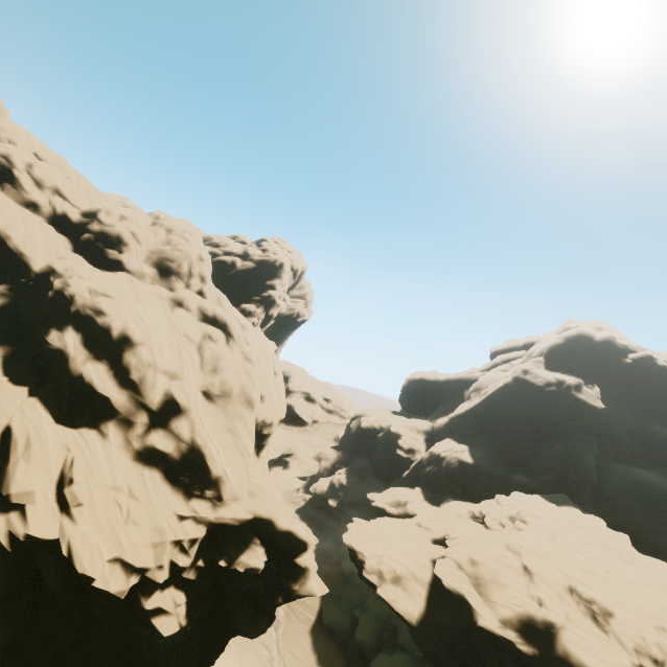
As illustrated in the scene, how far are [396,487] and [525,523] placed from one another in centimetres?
2222

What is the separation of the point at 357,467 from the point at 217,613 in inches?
1920

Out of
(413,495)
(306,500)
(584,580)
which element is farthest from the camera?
(306,500)

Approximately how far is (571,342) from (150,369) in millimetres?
74715

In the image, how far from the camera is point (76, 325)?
23.7 metres

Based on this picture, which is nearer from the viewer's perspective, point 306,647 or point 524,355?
point 306,647

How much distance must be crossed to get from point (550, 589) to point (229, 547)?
88.0 feet

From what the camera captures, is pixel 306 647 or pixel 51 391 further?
pixel 306 647

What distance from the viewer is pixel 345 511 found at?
182 feet

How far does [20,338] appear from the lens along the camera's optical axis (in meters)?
22.4

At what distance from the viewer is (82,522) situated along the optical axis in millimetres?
16985

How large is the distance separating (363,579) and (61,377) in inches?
1178

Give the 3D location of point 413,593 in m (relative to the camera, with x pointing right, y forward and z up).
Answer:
(7.07, 29.61, -23.03)

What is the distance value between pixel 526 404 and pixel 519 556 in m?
33.6

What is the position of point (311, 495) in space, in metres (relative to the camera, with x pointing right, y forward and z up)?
(-4.47, 66.03, -31.96)

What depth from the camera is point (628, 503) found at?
154 feet

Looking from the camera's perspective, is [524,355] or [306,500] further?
[524,355]

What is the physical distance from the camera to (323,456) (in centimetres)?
7310

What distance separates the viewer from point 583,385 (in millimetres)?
58418

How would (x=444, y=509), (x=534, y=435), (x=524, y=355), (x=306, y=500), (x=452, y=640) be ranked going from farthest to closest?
(x=524, y=355)
(x=306, y=500)
(x=534, y=435)
(x=444, y=509)
(x=452, y=640)

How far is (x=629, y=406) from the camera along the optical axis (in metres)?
59.0

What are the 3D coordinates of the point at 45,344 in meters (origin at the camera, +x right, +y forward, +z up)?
(-19.02, 22.07, -0.74)

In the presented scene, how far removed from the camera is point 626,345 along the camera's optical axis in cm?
6671
